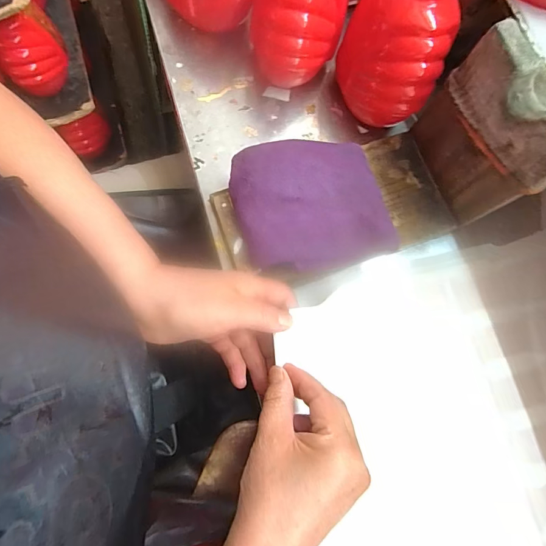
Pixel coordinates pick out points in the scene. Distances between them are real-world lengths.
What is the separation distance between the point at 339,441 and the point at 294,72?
338mm

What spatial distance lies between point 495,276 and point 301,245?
20.9 centimetres

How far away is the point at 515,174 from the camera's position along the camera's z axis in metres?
0.30

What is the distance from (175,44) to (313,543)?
493 millimetres

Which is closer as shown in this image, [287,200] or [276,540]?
[276,540]

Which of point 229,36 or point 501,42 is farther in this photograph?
point 229,36

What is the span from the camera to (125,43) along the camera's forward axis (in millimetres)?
1121

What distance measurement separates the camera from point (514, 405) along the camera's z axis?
14.66 inches

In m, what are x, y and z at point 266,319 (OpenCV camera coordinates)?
(-0.006, 0.034, 0.290)

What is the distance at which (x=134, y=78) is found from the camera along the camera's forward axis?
43.97 inches

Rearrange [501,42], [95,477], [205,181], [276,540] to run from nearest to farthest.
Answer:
1. [95,477]
2. [276,540]
3. [501,42]
4. [205,181]

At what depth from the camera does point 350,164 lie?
357 millimetres

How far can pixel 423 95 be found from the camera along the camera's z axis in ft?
1.15

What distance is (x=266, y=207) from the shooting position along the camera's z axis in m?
0.33

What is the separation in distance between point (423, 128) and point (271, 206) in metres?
0.18

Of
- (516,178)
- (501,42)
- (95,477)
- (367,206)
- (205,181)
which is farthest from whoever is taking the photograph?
(205,181)

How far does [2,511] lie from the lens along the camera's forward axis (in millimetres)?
163

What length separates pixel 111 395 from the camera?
0.728ft

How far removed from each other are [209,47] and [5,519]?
1.516 feet

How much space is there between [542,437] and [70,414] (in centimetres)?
39.5

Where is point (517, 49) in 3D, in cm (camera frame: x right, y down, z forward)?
(17.3, -16.0, 27.0)

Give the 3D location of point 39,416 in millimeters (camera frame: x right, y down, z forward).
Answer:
(-119, 73, 188)

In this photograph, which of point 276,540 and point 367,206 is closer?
point 276,540
